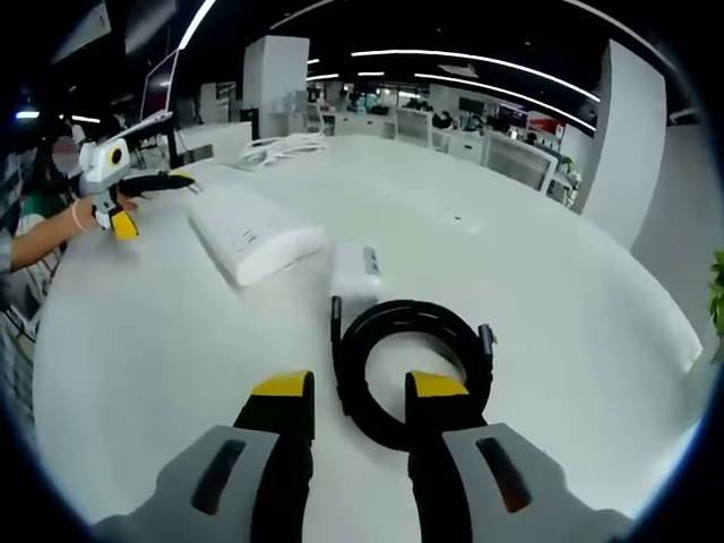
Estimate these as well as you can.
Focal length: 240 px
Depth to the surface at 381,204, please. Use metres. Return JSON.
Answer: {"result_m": 0.328}
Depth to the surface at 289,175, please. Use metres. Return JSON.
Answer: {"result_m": 0.407}
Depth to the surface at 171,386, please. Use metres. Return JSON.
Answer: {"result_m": 0.108}
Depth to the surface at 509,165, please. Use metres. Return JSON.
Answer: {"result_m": 1.102}
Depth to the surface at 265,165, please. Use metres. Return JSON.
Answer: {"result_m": 0.463}
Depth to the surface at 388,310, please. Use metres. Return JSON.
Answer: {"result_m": 0.147}
